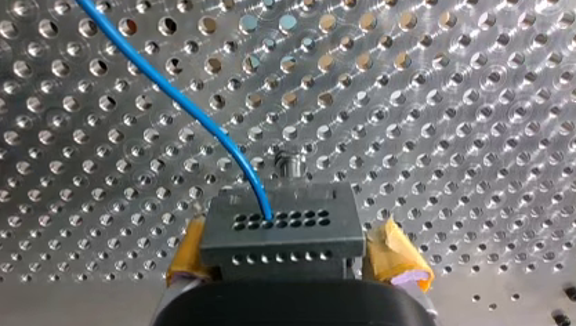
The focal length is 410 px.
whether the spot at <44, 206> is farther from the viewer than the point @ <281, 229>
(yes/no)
yes
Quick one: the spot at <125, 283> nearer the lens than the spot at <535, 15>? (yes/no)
no
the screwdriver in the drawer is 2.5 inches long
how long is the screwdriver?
the screwdriver is 2.5 inches long.
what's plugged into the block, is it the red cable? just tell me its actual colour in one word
blue
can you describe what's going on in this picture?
a gripper with yellowish wrapping on its two fingers is up against a dark grey block with rows of round holes. a cable runs into one of the block's holes, and behind it is a shiny metal surface covered in holes.
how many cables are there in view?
just one
